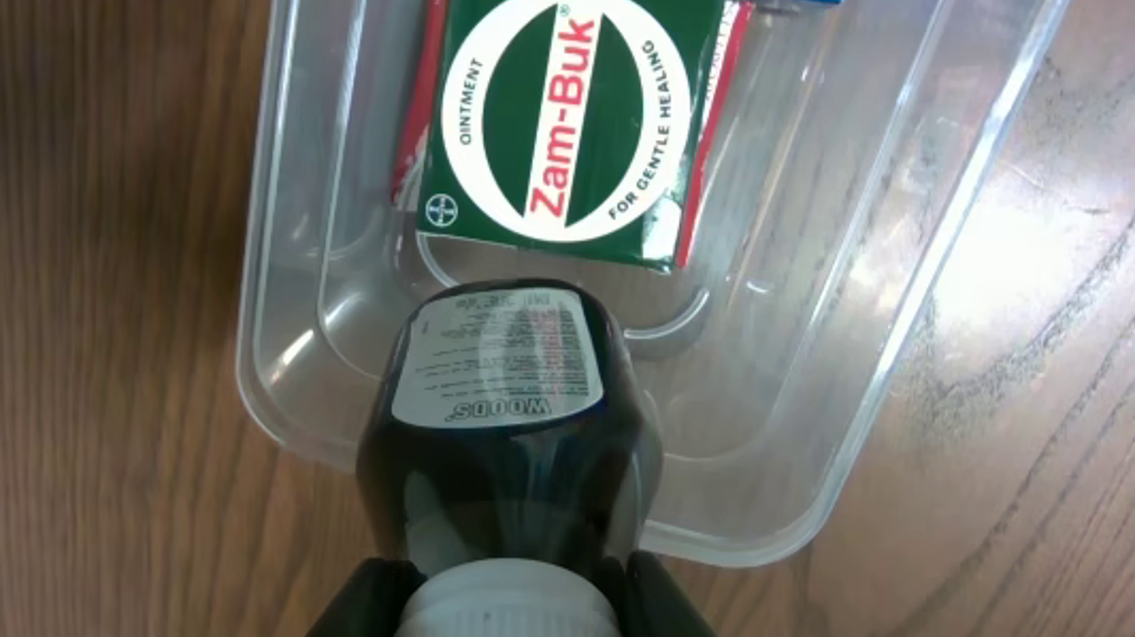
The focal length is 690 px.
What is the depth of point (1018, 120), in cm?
20.6
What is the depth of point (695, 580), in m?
0.27
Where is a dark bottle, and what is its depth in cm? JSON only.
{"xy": [510, 461], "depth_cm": 9.6}
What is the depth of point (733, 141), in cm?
21.7
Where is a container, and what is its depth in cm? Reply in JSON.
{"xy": [882, 79], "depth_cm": 20.7}
